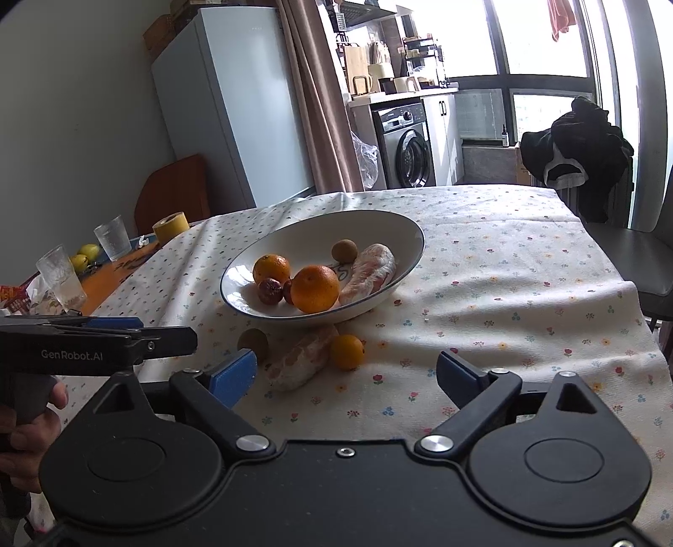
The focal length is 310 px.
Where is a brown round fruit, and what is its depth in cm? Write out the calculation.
Location: (252, 341)
Edge pixels: (240, 334), (269, 353)
Size in pixels = sqrt((269 - 240)^2 + (353 - 334)^2) = 35 px
True size: about 2.9 cm
Depth = focal length * true size / size in pixels = 310 * 2.9 / 35 = 25.7 cm
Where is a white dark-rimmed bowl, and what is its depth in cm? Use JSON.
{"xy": [336, 232], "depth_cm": 38.6}
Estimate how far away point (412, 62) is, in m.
2.35
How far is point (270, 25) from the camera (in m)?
0.96
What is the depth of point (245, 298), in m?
0.30
